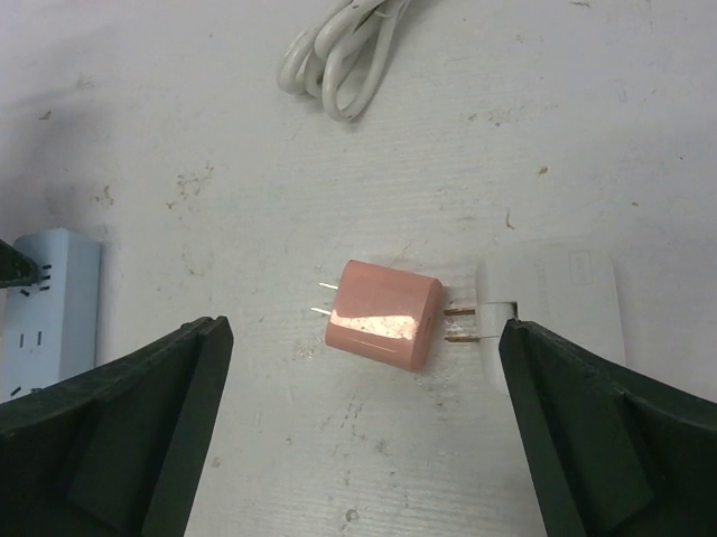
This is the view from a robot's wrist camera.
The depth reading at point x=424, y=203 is 24.5 centimetres.
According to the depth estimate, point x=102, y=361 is 29.4 centimetres from the camera.
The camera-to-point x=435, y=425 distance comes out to 22.1 centimetres.
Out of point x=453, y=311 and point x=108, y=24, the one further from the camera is point x=108, y=24.
